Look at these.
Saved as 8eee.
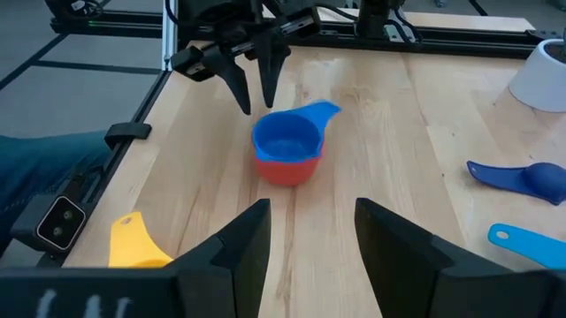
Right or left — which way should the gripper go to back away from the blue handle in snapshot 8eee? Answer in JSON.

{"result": "left"}

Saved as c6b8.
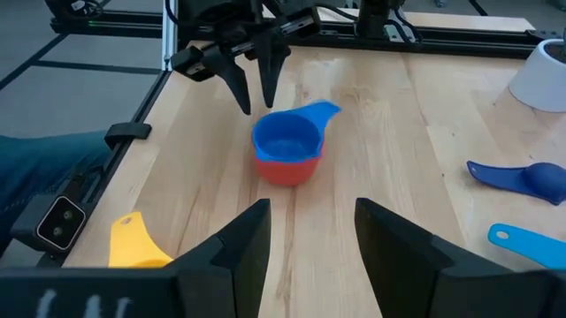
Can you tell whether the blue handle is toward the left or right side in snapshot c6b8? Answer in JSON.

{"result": "right"}

